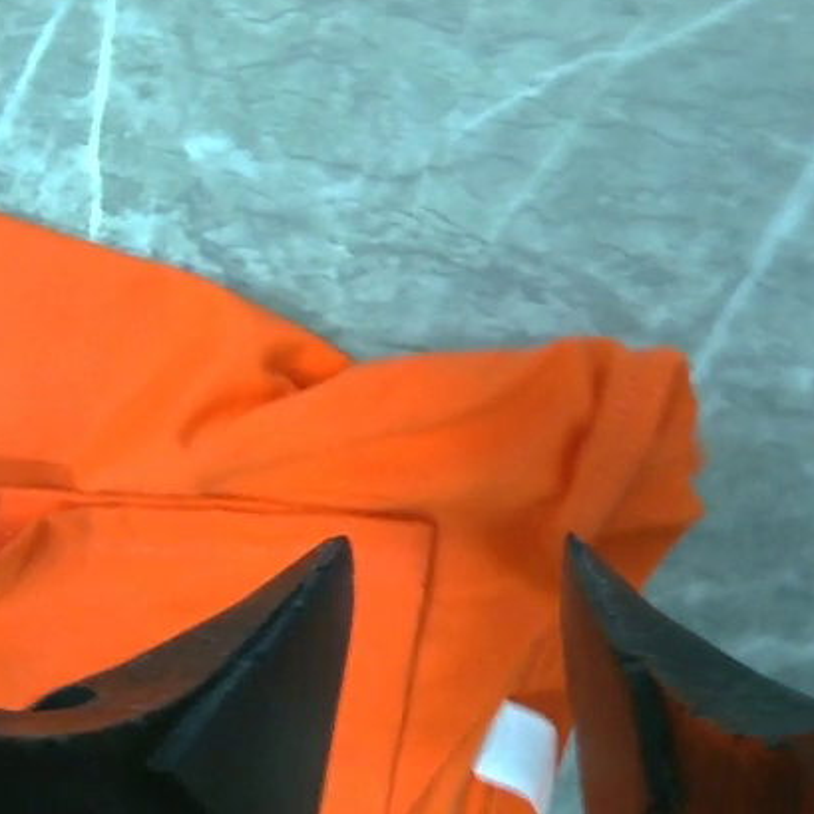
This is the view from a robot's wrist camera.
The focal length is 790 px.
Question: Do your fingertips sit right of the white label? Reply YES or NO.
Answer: NO

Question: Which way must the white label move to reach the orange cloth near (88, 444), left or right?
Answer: left

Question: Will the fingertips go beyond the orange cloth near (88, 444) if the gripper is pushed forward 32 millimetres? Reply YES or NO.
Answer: NO

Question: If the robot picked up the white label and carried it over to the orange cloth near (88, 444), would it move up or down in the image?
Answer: up

